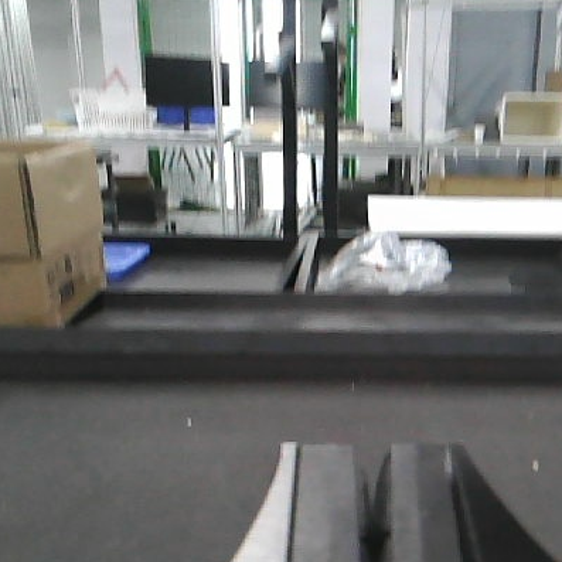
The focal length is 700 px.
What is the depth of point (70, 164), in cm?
99.4
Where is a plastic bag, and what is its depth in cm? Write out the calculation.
Location: (377, 261)
Endpoints: (331, 261), (450, 265)
Size in the image = sqrt((450 - 331)^2 + (265 - 261)^2) = 119 px
True size: about 28.7 cm
Distance = focal length * true size / size in the image = 700 * 28.7 / 119 = 168.8 cm
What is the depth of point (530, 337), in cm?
91.3
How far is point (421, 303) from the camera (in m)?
1.165
